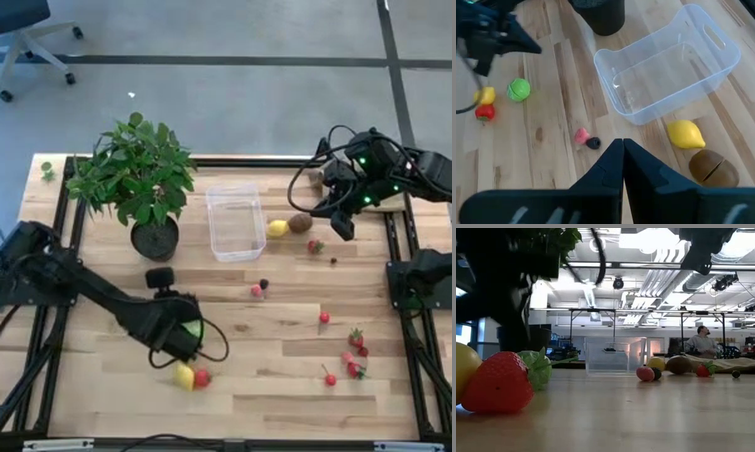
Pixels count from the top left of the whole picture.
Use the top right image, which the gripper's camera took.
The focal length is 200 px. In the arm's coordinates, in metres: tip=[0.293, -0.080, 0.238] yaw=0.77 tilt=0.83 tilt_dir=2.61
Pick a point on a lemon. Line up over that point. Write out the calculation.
Lemon: at (686, 134)
Going straight down, the gripper lands at: (655, 184)
Gap right in the picture ≈ 0.054 m
Gap up in the picture ≈ 0.069 m
Picture right, in the arm's axes = (cos(yaw), sin(yaw)) = (cos(0.77), sin(0.77)) = (0.718, 0.696)
Picture up, in the arm's axes = (-sin(yaw), cos(yaw)) = (-0.696, 0.718)
Move = gap right * picture right + gap up * picture up = 0.054 * (0.718, 0.696) + 0.069 * (-0.696, 0.718) = (-0.009, 0.087) m
New position = tip + move = (0.293, -0.080) + (-0.009, 0.087) = (0.284, 0.007) m
Distance to move = sqrt((-0.009)^2 + 0.087^2) = 0.087 m
Lined up already (within 0.02 m)? 0.087 >= 0.02, so no
